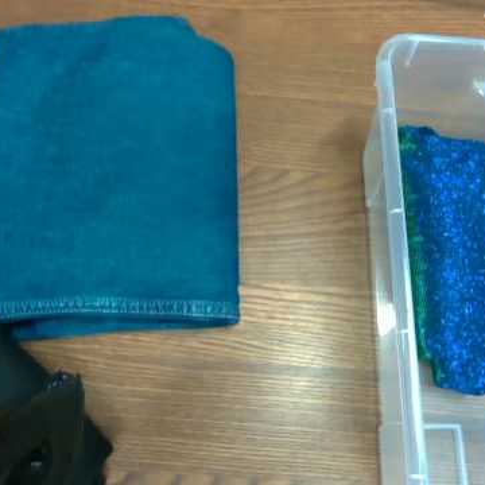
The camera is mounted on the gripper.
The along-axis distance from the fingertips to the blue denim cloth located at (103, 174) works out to 28.1 cm.
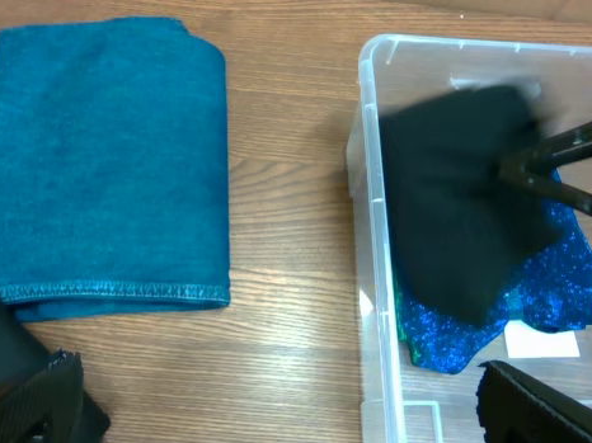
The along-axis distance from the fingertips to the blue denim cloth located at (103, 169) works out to 27.9 cm.
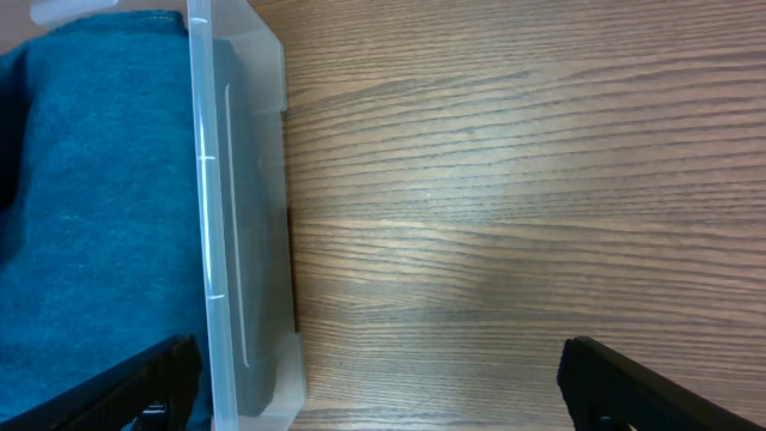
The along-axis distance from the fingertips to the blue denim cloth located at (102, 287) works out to 12.9 cm.
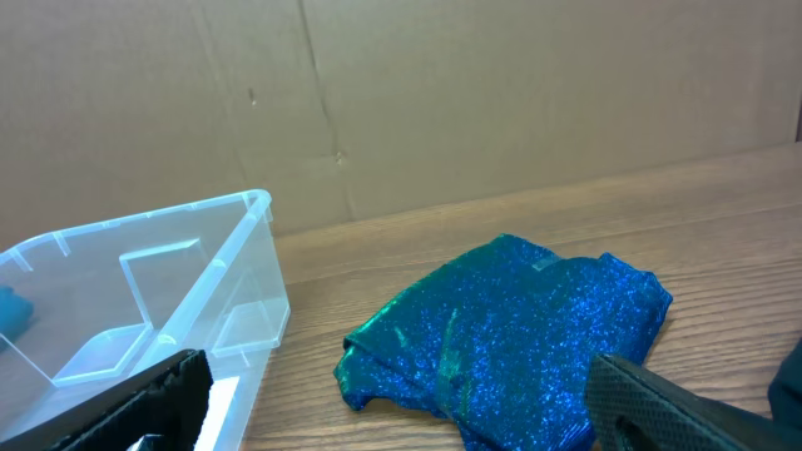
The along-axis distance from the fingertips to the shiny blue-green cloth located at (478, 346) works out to 17.0 cm.
